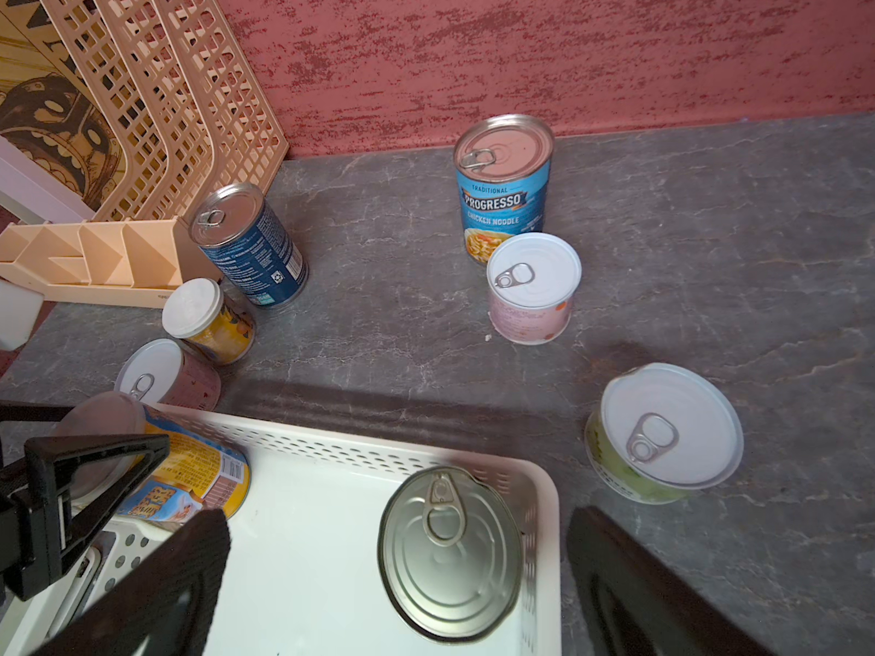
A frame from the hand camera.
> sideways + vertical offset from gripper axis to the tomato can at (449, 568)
right 28 millimeters, down 98 millimeters
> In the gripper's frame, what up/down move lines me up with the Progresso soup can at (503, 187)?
up 43 millimeters
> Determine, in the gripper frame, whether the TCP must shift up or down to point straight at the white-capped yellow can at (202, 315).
down
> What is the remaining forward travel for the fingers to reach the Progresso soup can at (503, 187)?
263 millimeters
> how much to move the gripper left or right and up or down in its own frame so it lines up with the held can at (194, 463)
left 153 millimeters, down 130 millimeters
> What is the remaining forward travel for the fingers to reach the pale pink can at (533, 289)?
223 millimeters
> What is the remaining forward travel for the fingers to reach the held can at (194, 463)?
144 millimeters
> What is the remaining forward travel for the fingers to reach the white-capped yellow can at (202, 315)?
270 millimeters
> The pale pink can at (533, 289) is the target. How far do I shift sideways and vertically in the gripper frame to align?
right 115 millimeters, down 26 millimeters
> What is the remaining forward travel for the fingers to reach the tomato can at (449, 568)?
51 millimeters
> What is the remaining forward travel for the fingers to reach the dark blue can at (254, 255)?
310 millimeters
